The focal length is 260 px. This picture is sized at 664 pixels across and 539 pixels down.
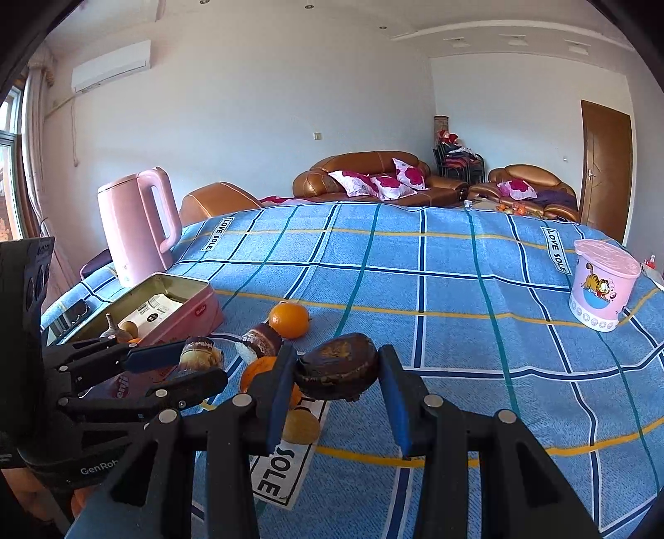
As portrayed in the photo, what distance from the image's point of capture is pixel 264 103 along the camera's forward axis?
2.001 meters

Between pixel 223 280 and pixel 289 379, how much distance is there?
30.6 centimetres

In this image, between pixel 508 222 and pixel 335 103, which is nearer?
pixel 508 222

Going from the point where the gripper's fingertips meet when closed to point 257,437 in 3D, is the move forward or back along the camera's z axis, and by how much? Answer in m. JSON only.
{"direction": "back", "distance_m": 0.069}

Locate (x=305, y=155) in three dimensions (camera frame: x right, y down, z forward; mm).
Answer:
(-326, -1414, 2506)

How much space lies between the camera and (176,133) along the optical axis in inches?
64.09

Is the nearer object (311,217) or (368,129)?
(311,217)

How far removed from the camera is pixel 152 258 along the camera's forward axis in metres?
0.406

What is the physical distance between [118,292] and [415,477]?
55.4cm

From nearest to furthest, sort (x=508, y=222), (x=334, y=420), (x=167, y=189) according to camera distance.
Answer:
1. (x=334, y=420)
2. (x=508, y=222)
3. (x=167, y=189)

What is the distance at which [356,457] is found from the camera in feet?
0.440

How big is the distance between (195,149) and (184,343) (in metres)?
2.375

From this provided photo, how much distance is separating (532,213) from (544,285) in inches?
79.50

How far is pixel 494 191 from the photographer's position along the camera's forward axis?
8.422 feet

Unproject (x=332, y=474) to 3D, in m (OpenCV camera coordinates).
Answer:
(-0.002, 0.116, 0.125)

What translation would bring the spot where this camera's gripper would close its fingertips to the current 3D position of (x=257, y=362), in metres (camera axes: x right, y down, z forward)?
(-0.056, 0.019, 0.042)

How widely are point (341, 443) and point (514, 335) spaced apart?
186mm

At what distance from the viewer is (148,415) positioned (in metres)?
0.084

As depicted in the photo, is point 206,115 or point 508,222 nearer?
point 508,222

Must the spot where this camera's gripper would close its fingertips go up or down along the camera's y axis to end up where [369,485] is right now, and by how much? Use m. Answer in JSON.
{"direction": "down", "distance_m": 0.082}

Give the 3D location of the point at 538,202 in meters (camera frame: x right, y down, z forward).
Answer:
(2.419, -0.990, 2.195)

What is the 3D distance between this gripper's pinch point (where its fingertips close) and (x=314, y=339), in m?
0.112

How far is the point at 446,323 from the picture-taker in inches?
9.17

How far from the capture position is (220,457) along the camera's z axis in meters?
0.047

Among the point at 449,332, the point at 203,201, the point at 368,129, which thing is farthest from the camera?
the point at 368,129

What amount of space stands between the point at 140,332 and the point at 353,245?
0.329 meters

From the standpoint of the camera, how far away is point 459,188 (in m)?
2.852
